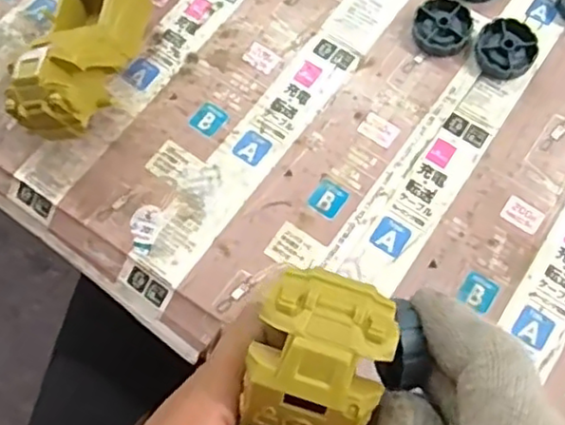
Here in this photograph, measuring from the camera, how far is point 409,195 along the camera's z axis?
38.4cm

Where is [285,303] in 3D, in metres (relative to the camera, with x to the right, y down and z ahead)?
(0.002, 0.035, 0.251)

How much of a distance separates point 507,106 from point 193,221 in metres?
0.21

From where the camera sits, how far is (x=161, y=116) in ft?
1.40

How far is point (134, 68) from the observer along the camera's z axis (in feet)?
1.45

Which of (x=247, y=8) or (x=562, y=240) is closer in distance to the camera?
(x=562, y=240)

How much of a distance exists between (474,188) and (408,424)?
17.7 centimetres

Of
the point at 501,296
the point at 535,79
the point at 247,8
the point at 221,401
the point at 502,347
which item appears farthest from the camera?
the point at 247,8

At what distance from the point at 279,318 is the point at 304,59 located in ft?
0.74

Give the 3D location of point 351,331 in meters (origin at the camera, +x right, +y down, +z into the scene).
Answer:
(0.027, 0.046, 0.247)

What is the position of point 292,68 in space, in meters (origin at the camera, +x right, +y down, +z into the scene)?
(0.007, -0.095, 0.422)

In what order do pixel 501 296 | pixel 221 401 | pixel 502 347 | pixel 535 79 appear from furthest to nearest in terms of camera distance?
1. pixel 535 79
2. pixel 501 296
3. pixel 221 401
4. pixel 502 347

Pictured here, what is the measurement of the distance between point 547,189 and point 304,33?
0.19 metres

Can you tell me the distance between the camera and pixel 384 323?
0.822ft

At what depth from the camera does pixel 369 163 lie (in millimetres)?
392

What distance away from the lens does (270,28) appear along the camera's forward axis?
435mm

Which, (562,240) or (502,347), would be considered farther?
(562,240)

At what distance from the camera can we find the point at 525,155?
15.03 inches

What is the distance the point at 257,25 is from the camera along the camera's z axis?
0.44m

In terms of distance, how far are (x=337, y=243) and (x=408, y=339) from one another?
0.12 meters

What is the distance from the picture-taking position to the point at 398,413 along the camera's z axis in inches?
9.98

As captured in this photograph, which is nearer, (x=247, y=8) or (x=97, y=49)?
(x=97, y=49)

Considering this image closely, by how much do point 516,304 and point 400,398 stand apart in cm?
13.2
